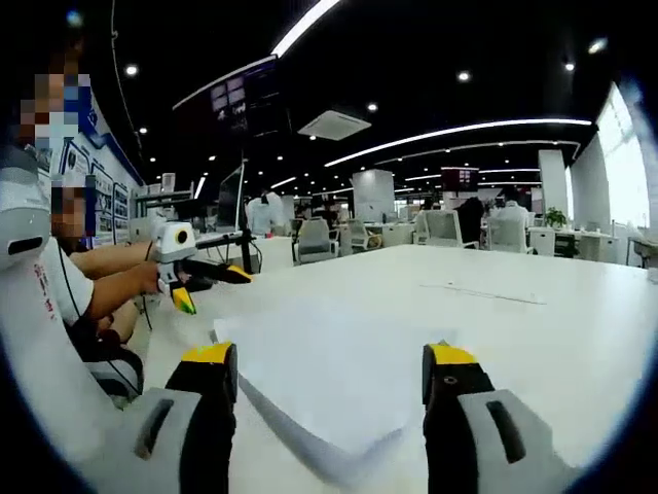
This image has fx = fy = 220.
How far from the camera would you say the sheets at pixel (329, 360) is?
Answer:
~23.6 centimetres
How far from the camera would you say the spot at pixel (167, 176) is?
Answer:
~367.2 centimetres
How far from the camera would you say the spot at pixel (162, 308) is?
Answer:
~38.8 centimetres
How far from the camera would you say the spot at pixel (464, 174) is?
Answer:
~248.2 centimetres
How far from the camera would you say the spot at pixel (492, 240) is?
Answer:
~190.0 centimetres
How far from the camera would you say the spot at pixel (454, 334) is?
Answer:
~25.3 centimetres
